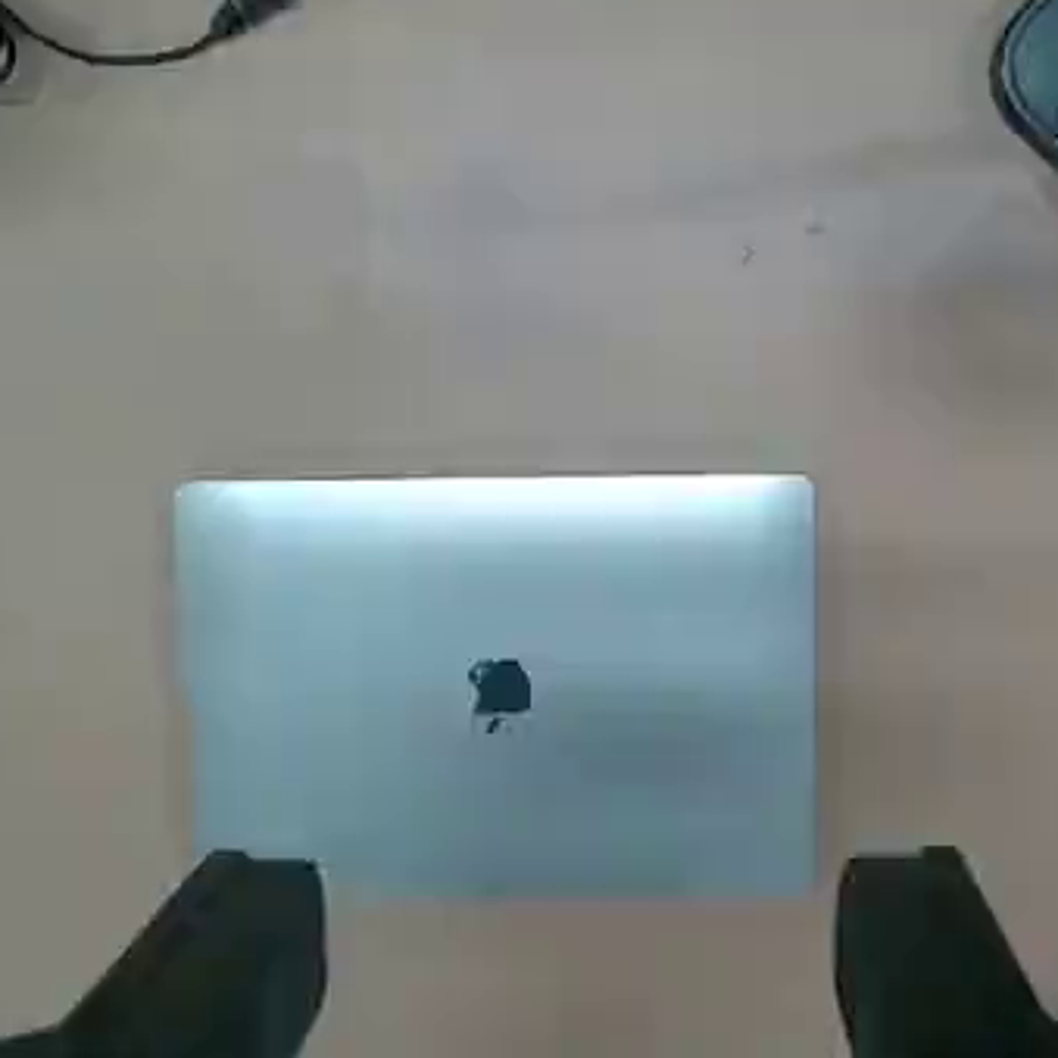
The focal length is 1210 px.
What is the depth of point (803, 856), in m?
0.605
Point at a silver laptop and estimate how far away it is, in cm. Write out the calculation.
Position in the image: (463, 685)
Edge pixels: (185, 685), (813, 685)
Span in pixels = 813 - 185 = 628 px
True span ≈ 30.7 cm
Distance = focal length × true span / span in pixels = 1210 × 30.7 / 628 = 59.2 cm
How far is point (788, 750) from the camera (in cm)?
59.5
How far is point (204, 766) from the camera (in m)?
0.595
